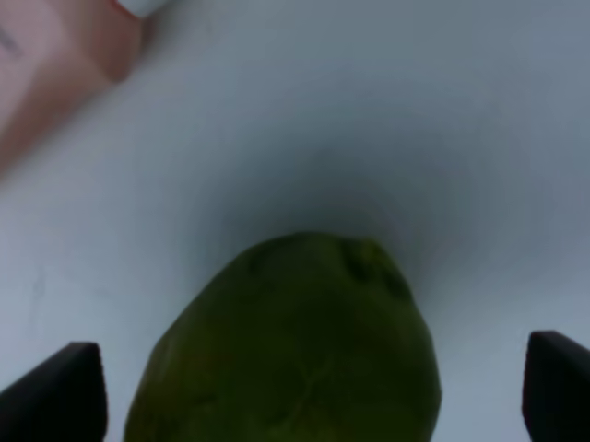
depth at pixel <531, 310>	16.7 cm.
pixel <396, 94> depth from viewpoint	15.5 cm.
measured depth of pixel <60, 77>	13.5 cm.
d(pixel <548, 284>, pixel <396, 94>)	7.2 cm.
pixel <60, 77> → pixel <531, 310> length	14.5 cm.
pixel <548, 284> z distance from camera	16.5 cm.
